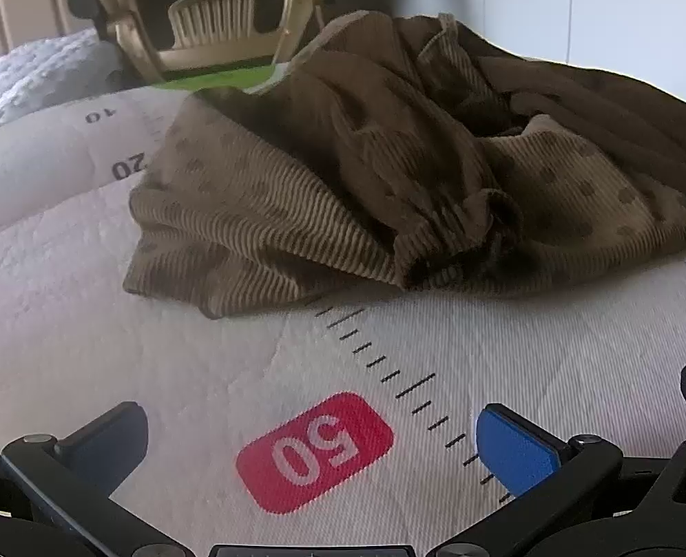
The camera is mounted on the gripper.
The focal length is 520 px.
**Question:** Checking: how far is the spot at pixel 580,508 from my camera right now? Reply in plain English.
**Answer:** The depth of the spot at pixel 580,508 is 7.5 centimetres.

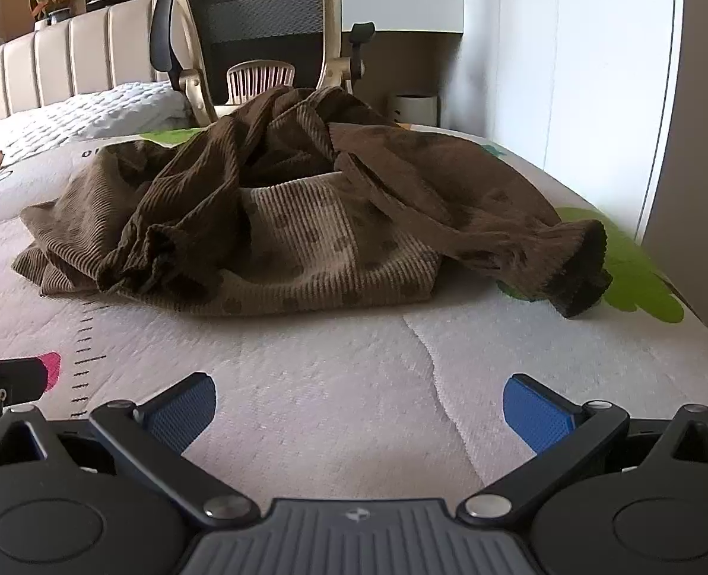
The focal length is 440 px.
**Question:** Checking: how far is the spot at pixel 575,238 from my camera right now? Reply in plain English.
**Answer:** The depth of the spot at pixel 575,238 is 19.0 centimetres.

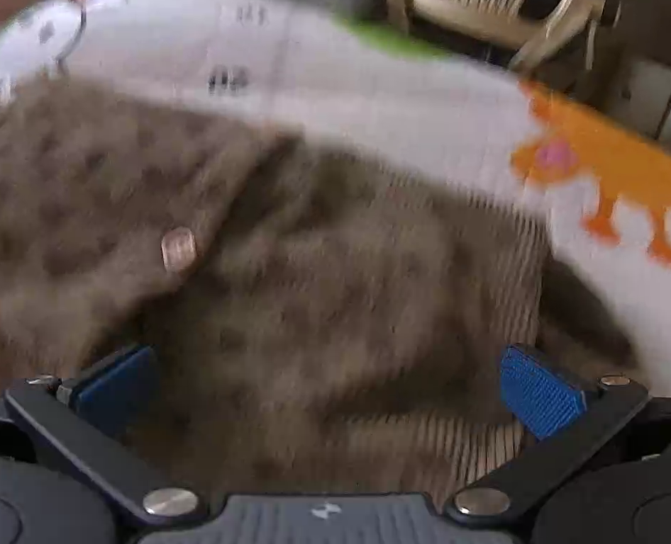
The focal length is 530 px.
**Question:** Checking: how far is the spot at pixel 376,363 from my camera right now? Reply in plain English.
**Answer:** The depth of the spot at pixel 376,363 is 17.8 centimetres.

